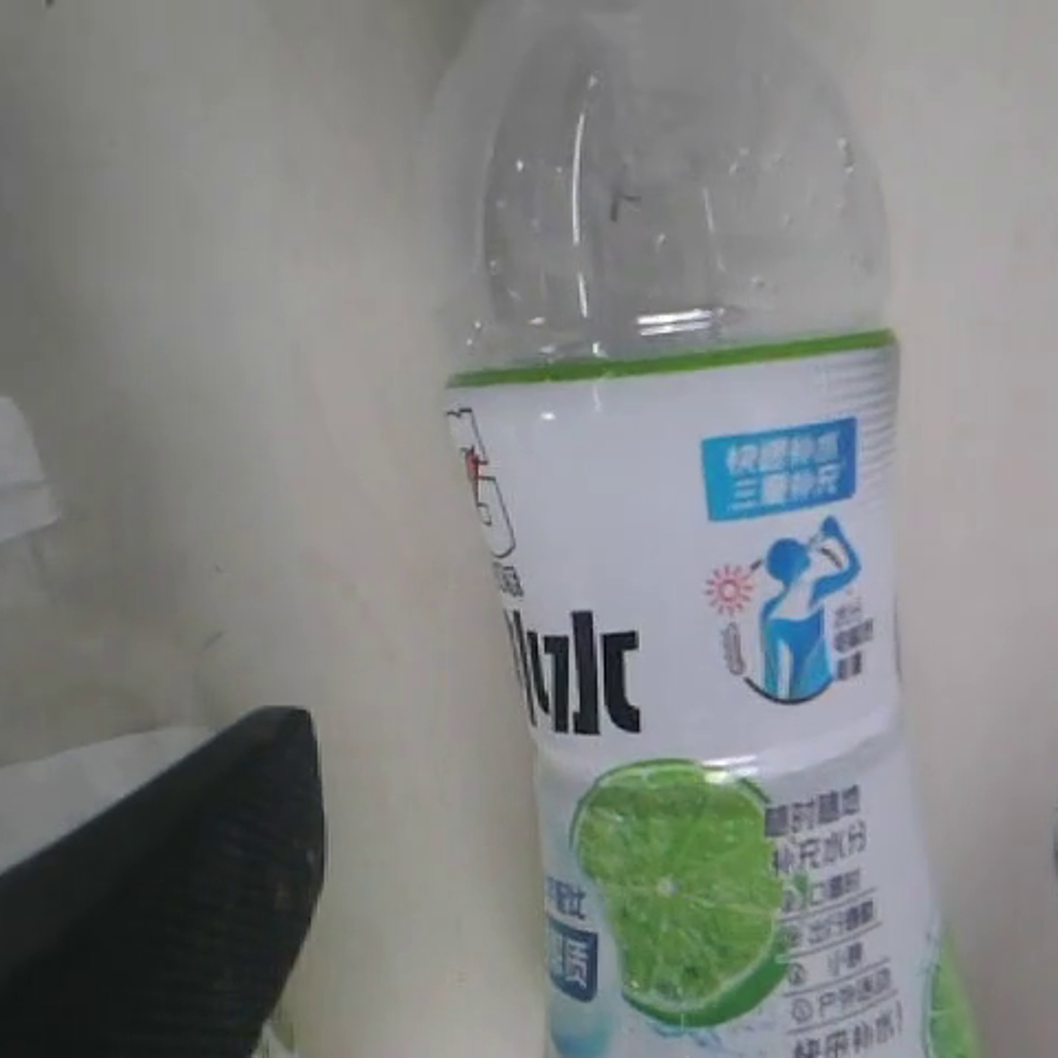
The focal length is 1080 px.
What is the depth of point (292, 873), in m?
0.107
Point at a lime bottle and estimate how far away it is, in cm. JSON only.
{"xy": [686, 620], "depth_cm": 13.7}
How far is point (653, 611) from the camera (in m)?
0.137
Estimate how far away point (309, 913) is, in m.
0.113
